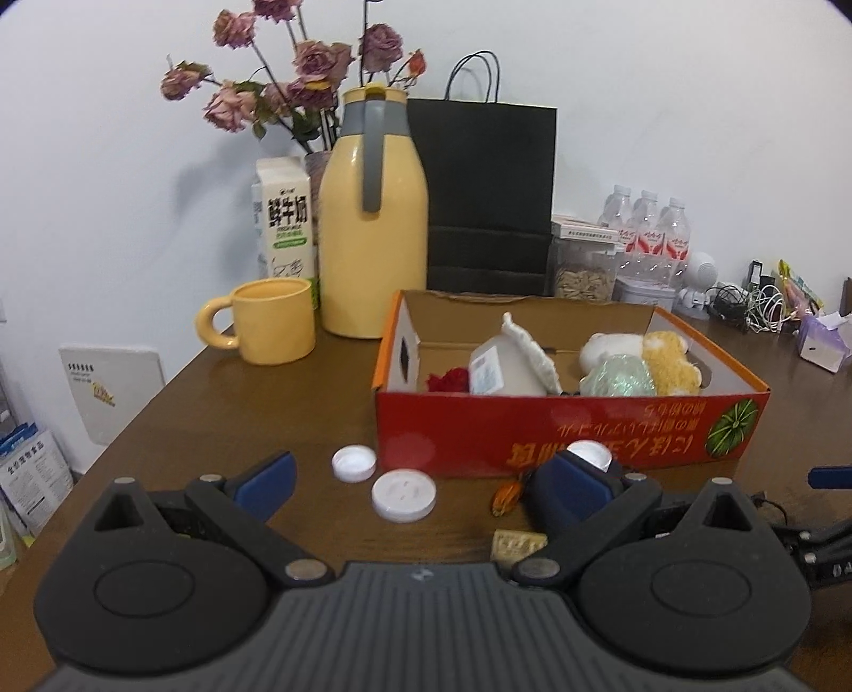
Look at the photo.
Split the photo with one vertical cut so the plush toy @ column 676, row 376 and the white cap @ column 403, row 493 land in different parts: is the plush toy in the right or left part?
(A) right
(B) left
=> A
For someone standing behind the camera and facing the same way, is the yellow jug to their right or left of the plush toy?
(A) left
(B) right
=> A
A horizontal line sweeps up the photo from the bottom edge. Which of the white cap @ column 403, row 493 or the yellow jug does it touch first?
(A) the white cap
(B) the yellow jug
=> A
To bring the camera into contact with one of the yellow jug or the white cap @ column 403, row 493, which needs more travel?
(A) the white cap
(B) the yellow jug
=> B
